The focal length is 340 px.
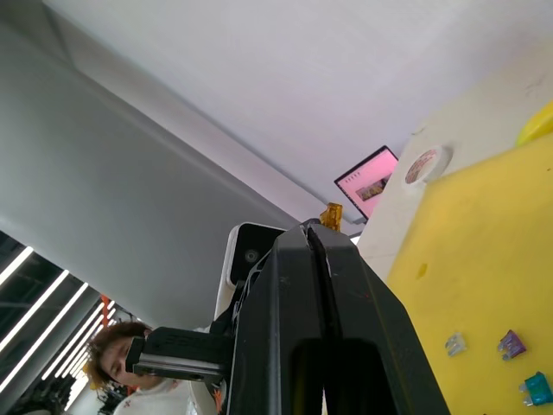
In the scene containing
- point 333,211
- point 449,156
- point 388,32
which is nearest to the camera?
point 333,211

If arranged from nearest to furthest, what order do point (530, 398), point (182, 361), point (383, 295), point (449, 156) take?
point (383, 295) < point (182, 361) < point (530, 398) < point (449, 156)

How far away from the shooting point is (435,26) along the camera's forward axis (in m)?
0.73

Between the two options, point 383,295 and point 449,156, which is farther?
point 449,156

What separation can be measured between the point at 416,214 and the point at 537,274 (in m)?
0.27

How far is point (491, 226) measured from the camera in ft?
1.19

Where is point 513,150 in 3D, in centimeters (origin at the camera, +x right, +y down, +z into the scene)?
(28.4, -7.2, 41.0)

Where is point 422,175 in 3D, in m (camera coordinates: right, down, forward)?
(0.269, -0.063, 0.637)

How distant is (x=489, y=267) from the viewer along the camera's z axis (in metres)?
0.33

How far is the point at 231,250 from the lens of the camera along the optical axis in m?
0.21

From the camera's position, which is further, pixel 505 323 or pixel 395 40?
pixel 395 40

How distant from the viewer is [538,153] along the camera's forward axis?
1.200ft

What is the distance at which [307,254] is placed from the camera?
7.5cm

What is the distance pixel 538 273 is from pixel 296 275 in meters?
0.29

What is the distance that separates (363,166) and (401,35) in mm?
448

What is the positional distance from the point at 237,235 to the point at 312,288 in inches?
5.75

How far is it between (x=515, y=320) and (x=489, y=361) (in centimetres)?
3.8

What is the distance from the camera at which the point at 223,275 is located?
206 mm

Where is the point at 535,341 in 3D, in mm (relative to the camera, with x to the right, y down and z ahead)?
(185, 94, 246)

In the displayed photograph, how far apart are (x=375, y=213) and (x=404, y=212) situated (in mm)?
123

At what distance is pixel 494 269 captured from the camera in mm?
321

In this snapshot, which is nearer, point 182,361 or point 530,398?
point 182,361

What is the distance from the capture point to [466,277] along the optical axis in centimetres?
34.9
